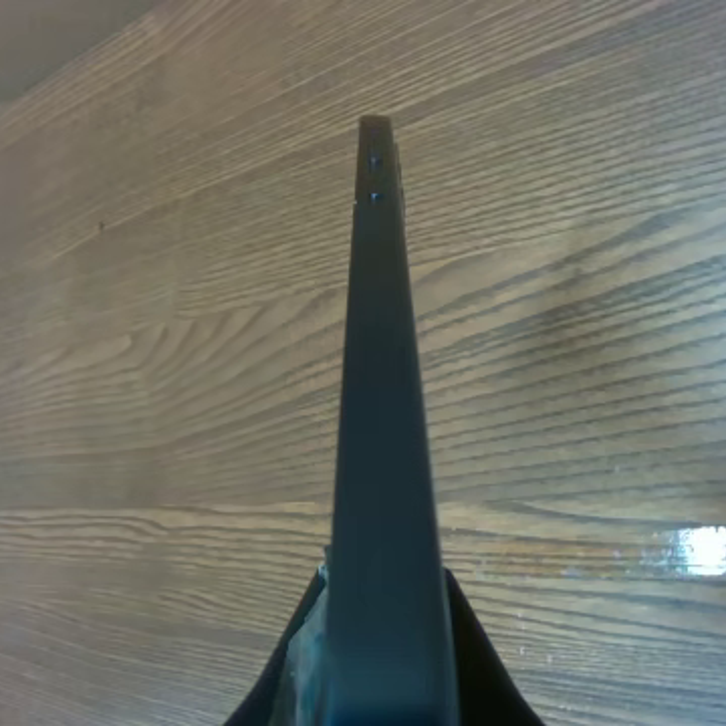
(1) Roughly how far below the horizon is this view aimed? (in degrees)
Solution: 53
